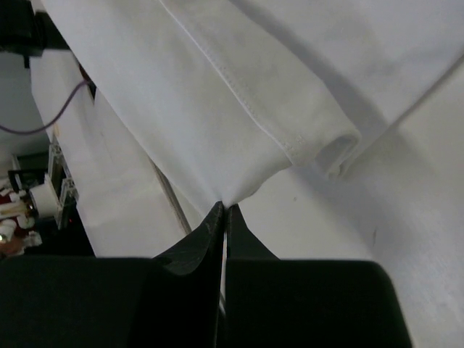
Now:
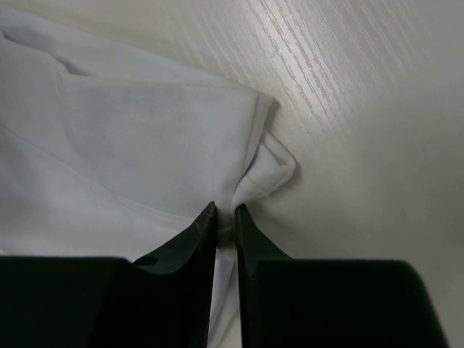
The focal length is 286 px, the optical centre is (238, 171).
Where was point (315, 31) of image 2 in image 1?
out of view
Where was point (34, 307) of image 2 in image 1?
on the gripper
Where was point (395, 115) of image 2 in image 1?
out of view
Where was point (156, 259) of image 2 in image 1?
on the gripper
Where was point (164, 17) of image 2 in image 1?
out of view
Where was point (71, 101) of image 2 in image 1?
out of view
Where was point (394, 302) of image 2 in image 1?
on the gripper
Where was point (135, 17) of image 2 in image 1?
out of view
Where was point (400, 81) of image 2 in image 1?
out of view
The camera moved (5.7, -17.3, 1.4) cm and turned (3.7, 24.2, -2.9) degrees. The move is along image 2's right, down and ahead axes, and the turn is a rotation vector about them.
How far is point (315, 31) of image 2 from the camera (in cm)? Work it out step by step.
Match in image 1: out of view, so can't triangulate
Depth by eye ~ 12.2 cm
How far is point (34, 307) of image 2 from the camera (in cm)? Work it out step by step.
Match in image 1: it moves with the camera, so can't triangulate
Depth by eye ~ 3.0 cm
